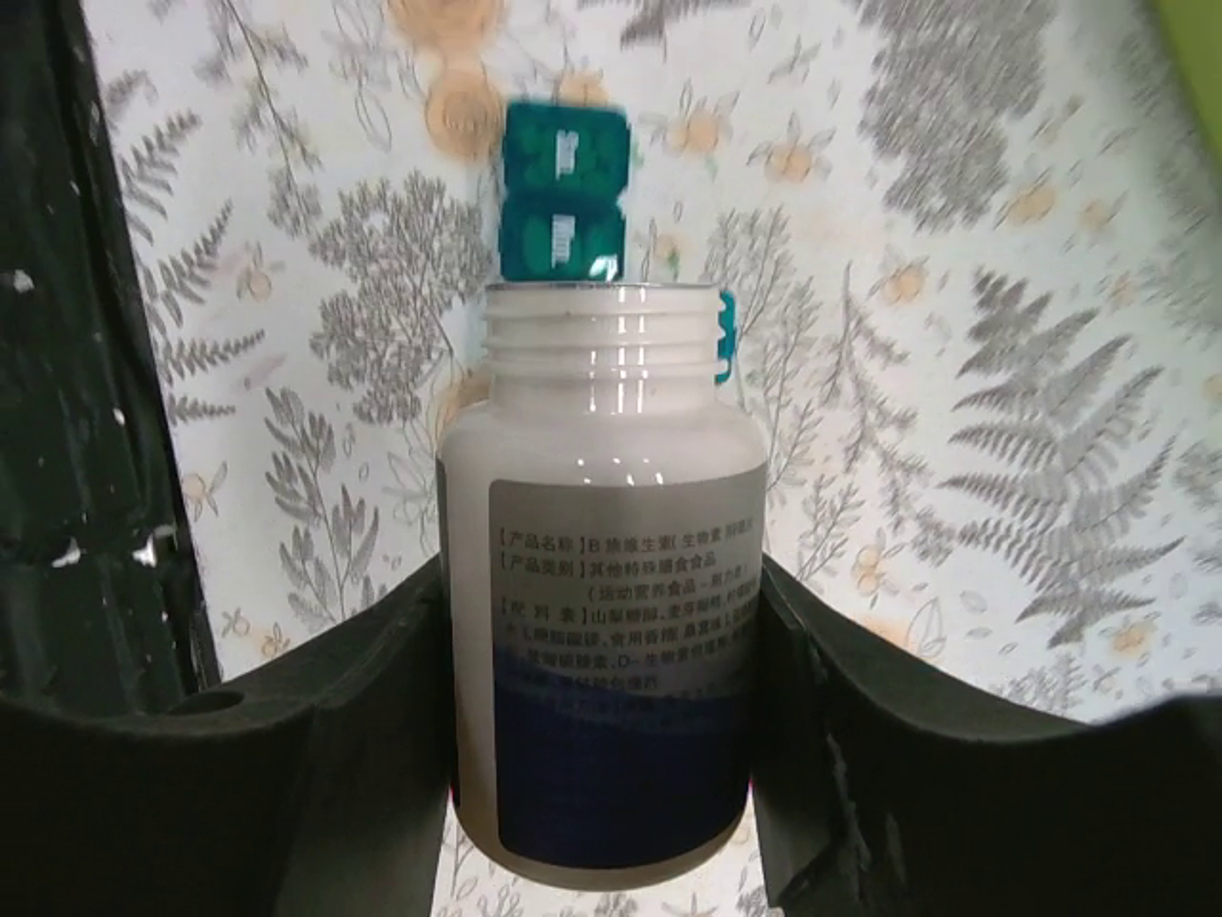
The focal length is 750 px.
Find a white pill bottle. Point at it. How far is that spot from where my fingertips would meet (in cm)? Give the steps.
Where the fingertips would meet: pixel (604, 563), depth ≈ 14.9 cm
White pill bottle: pixel (600, 488), depth ≈ 9.2 cm
Forward = object depth − fingertip depth = 9.2 − 14.9 = -5.7 cm
Right of the fingertips ≈ 0.0 cm
Down from the fingertips ≈ -1.7 cm
Total distance = √(forward² + right² + down²) = √((-5.7)² + 0.0² + (-1.7)²) = 5.9 cm
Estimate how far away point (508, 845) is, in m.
0.107
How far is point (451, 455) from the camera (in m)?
0.103
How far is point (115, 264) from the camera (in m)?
0.248
